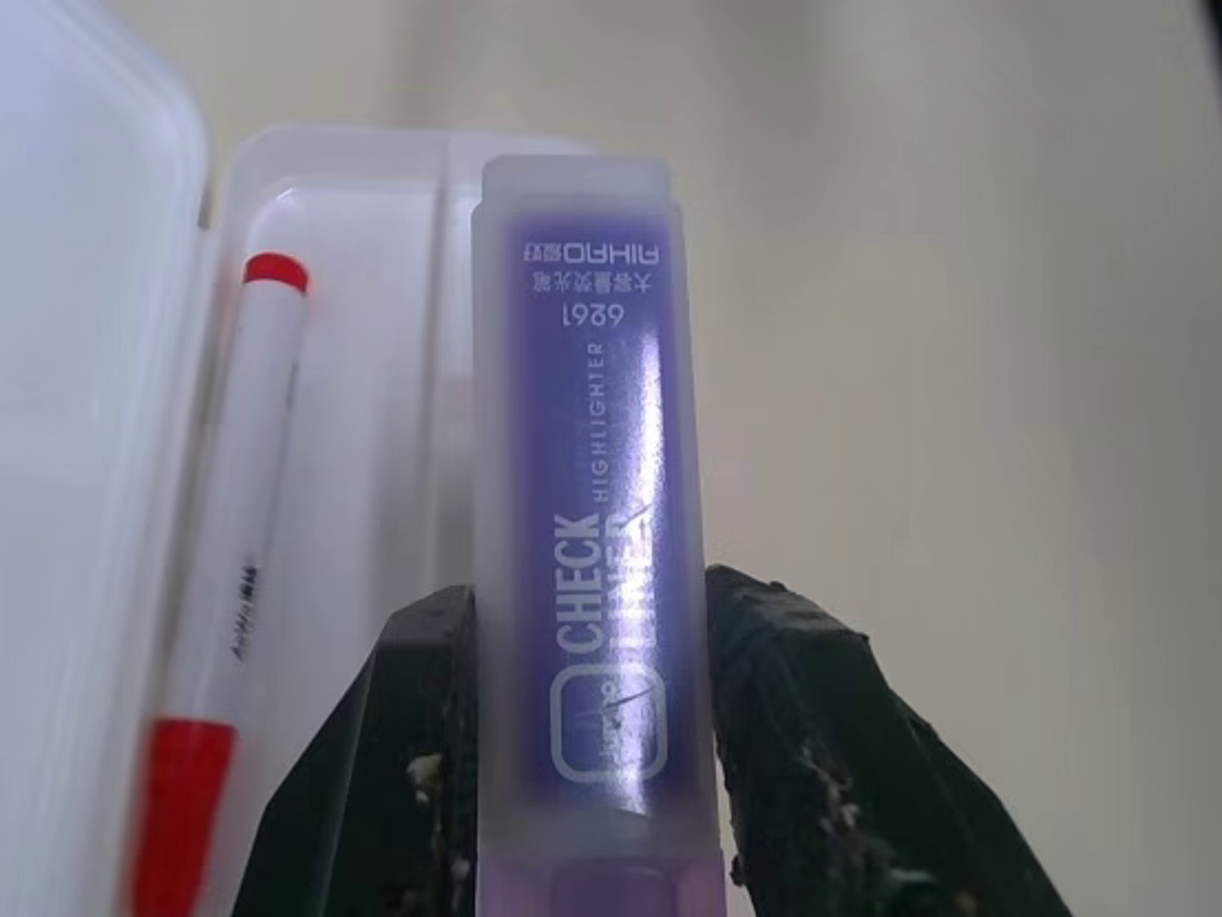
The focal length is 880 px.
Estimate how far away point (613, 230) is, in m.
0.098
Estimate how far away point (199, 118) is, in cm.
18.8
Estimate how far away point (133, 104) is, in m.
0.176
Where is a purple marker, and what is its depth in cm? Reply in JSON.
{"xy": [602, 860], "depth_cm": 8.6}
